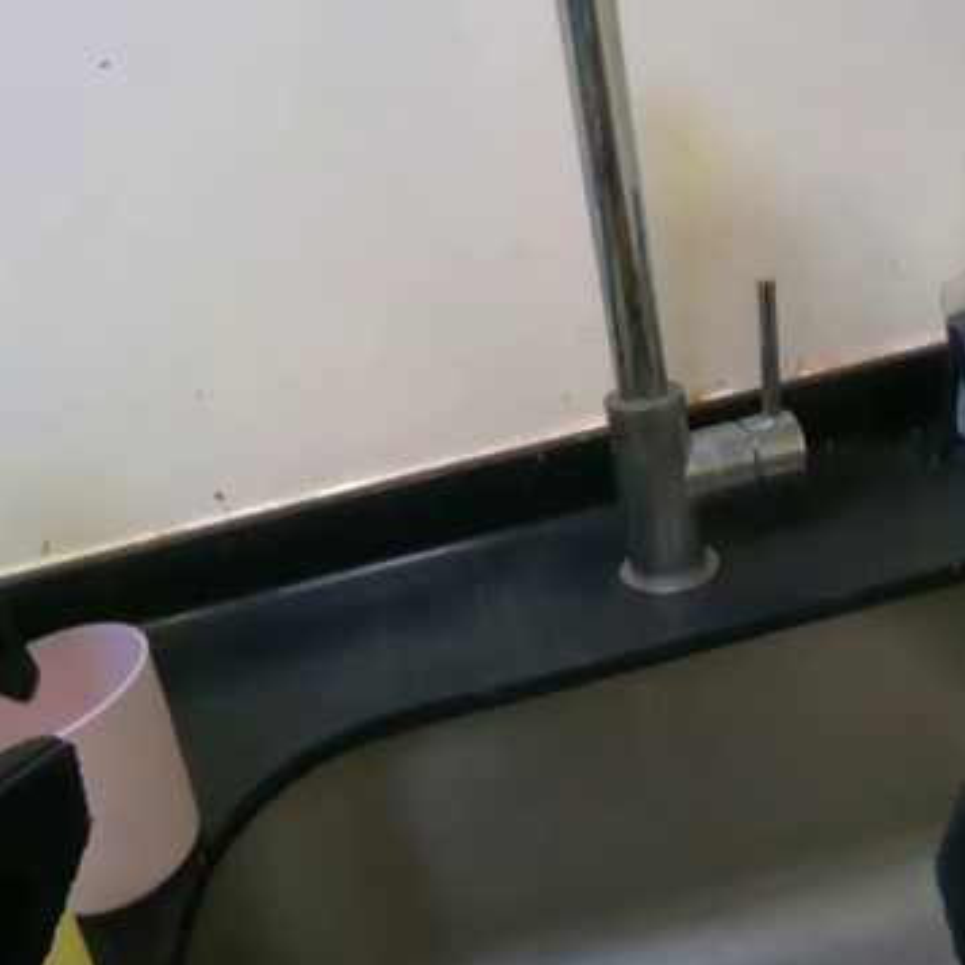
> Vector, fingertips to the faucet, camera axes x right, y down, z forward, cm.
(7.6, -5.0, 32.2)
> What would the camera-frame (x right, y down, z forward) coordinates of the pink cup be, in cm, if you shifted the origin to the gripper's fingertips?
(-13.0, 7.3, 21.1)
